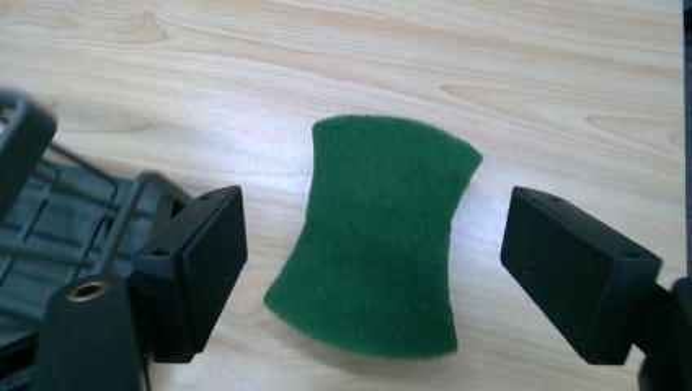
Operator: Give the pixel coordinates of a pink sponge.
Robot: The camera can't see the pink sponge from here.
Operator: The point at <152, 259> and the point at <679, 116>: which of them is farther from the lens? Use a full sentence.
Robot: In terms of distance to the camera, between the point at <152, 259> and the point at <679, 116> the larger belongs to the point at <679, 116>.
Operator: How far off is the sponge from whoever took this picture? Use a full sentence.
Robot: The sponge appears at a camera distance of 14.3 cm.
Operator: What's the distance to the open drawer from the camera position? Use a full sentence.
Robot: I'd need a view that shows the open drawer, and this one doesn't.
